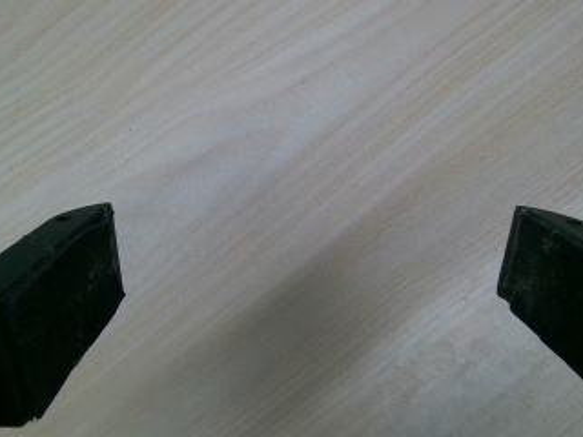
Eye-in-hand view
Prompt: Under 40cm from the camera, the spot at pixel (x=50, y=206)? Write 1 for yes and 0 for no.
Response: 1

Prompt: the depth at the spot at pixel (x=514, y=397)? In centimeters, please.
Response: 15cm

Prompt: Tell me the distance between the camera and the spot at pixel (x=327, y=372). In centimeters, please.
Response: 15cm

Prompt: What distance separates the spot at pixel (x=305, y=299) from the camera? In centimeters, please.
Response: 16cm

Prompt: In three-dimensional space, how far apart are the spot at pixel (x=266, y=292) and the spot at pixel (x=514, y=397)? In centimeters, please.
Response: 10cm

